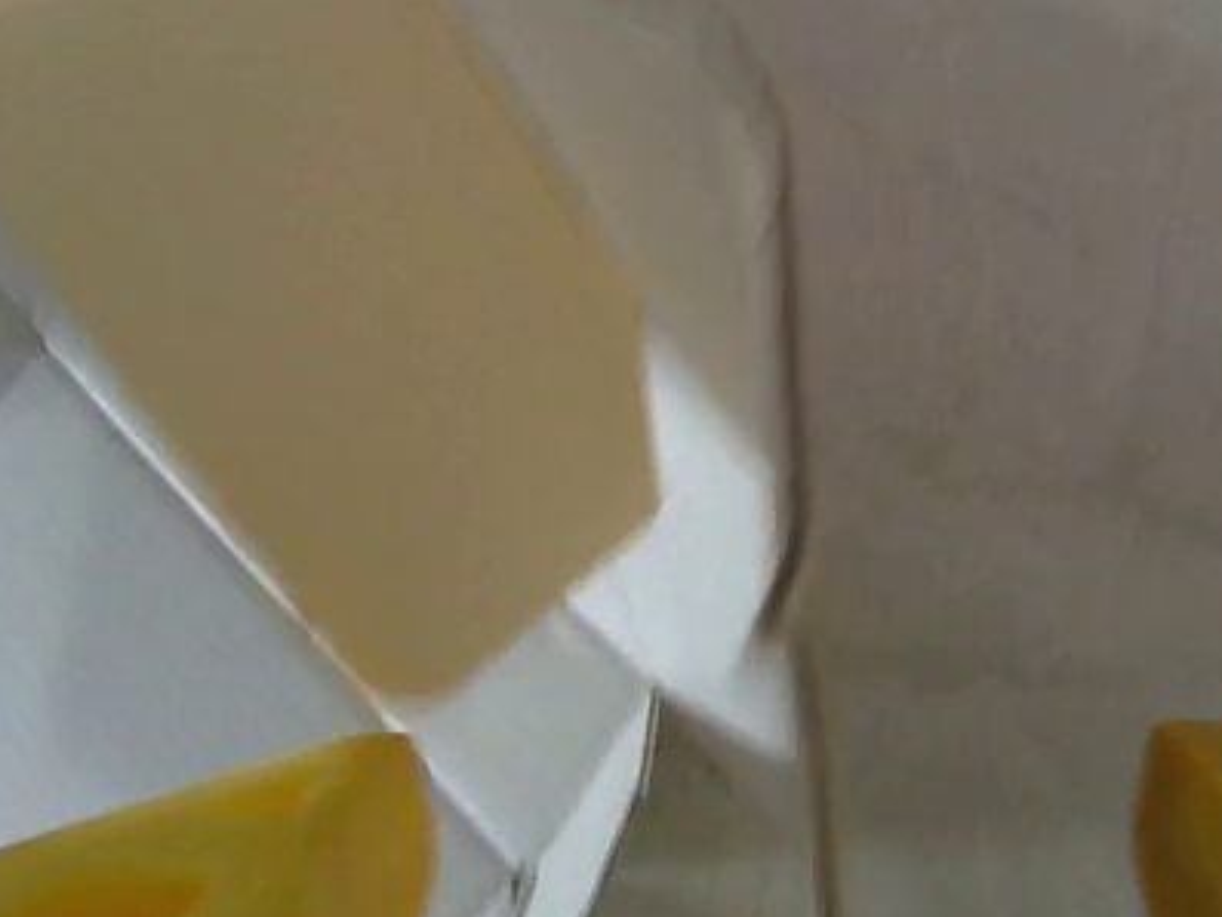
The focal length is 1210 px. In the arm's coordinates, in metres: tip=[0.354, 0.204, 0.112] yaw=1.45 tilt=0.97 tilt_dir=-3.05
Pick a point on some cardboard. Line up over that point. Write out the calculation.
Cardboard: at (143, 7)
Spot straight below the gripper: (980, 881)
Gap right in the image ≈ -0.032 m
Gap up in the image ≈ 0.049 m
Image right, in the arm's axes = (cos(yaw), sin(yaw)) = (cos(1.45), sin(1.45)) = (0.121, 0.993)
Image up, in the arm's axes = (-sin(yaw), cos(yaw)) = (-0.993, 0.121)
Move = gap right · image right + gap up · image up = -0.032 · (0.121, 0.993) + 0.049 · (-0.993, 0.121) = (-0.053, -0.026) m
Target = tip + move = (0.354, 0.204) + (-0.053, -0.026) = (0.301, 0.178) m
Length of the move = √((-0.053)² + (-0.026)²) = 0.059 m
Lined up before moving (within 0.02 m)? 0.059 ≥ 0.02, so no
